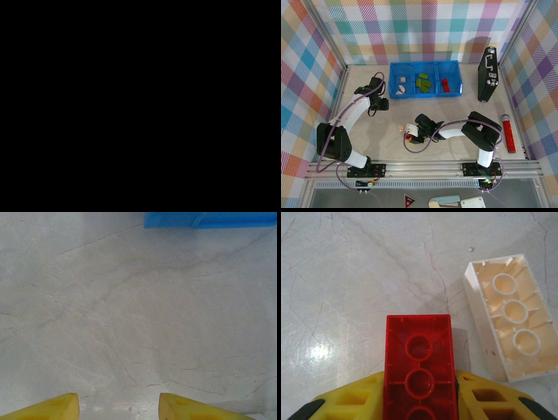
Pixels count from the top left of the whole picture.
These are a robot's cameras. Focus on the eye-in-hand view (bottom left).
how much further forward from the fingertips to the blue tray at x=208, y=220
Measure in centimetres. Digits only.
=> 10.4
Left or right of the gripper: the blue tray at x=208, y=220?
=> right
